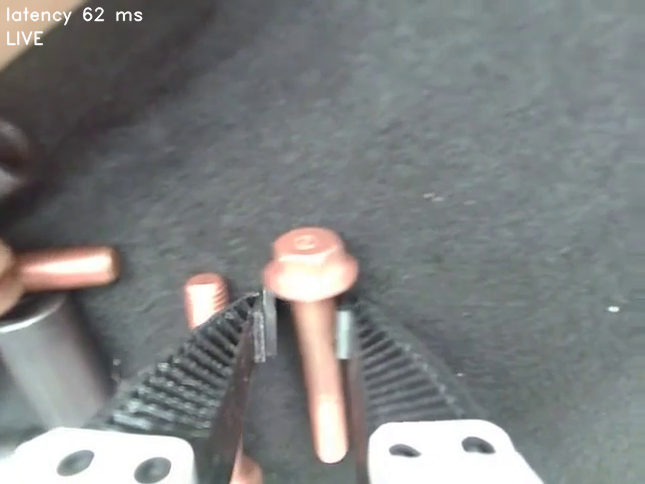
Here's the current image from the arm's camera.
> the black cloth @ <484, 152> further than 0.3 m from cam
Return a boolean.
false
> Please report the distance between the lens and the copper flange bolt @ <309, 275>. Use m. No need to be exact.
0.10
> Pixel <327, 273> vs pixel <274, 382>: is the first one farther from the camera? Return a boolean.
false
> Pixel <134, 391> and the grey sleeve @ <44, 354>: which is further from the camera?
grey sleeve @ <44, 354>
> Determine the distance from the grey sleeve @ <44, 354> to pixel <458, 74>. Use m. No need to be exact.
0.12
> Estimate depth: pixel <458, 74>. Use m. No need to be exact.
0.10
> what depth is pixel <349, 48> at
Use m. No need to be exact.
0.10
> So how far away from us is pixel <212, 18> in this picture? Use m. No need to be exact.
0.10
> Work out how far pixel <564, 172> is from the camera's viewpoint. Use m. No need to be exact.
0.11
